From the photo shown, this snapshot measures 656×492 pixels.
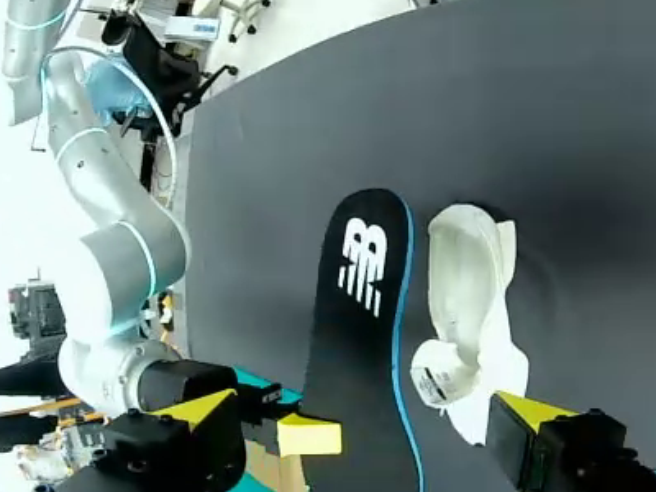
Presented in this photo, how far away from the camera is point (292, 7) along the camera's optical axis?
1801 mm

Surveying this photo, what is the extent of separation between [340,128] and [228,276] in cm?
39.4

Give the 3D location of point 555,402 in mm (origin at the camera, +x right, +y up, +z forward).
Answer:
(273, -190, 323)

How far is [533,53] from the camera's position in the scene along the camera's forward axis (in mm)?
341

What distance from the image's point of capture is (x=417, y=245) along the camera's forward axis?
0.452 meters

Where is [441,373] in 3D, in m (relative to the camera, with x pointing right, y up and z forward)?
(0.109, -0.123, 0.306)

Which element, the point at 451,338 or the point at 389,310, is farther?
the point at 451,338

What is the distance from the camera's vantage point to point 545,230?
34.5cm

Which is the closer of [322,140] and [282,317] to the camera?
[322,140]

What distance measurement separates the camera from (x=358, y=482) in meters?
0.186

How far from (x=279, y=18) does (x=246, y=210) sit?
183.7 cm

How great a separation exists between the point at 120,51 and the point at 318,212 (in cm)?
163.0

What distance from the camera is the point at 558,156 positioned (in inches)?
13.08

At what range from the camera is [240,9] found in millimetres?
2011

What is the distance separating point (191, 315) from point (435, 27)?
839mm

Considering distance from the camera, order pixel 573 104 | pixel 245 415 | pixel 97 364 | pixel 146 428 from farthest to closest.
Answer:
pixel 573 104, pixel 97 364, pixel 245 415, pixel 146 428

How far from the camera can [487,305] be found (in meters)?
0.307

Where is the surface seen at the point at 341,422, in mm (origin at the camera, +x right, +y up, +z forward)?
(7, -110, 198)

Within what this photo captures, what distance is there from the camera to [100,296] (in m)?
0.291

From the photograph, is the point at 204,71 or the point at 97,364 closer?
the point at 97,364

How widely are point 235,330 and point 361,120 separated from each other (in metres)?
0.496

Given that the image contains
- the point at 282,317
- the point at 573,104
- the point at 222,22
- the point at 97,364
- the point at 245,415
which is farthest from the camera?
the point at 222,22

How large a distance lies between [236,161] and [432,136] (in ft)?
1.452
